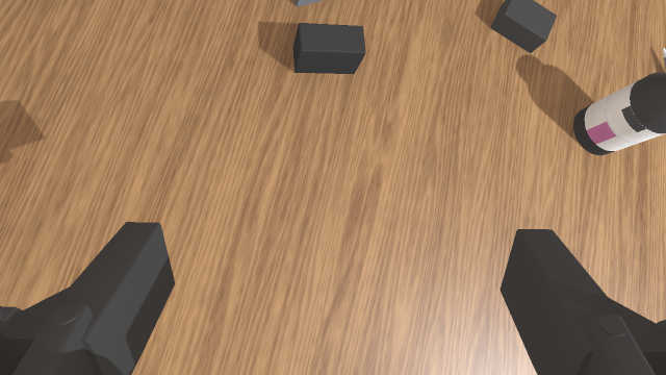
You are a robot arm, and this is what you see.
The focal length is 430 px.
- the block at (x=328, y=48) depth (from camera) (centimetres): 35.1
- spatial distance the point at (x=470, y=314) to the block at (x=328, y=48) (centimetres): 25.3
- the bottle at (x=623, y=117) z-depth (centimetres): 38.0
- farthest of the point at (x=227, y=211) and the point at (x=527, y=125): point at (x=527, y=125)
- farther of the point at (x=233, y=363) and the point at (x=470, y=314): point at (x=470, y=314)
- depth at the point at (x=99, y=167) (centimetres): 33.1
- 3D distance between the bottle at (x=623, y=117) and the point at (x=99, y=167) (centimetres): 44.0
